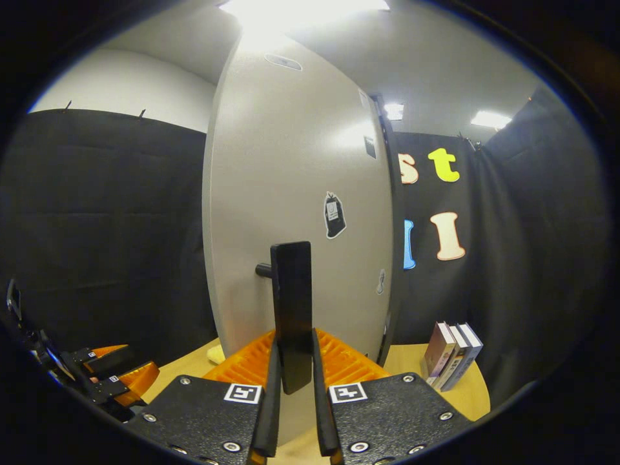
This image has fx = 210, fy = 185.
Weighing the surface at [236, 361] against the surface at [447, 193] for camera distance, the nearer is the surface at [236, 361].
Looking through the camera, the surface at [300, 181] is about 14.9 cm away.
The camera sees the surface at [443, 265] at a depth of 86.0 cm.
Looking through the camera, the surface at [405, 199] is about 96.9 cm away.
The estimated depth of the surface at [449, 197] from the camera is 90.1 cm.
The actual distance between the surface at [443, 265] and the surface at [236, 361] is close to 105.1 cm.
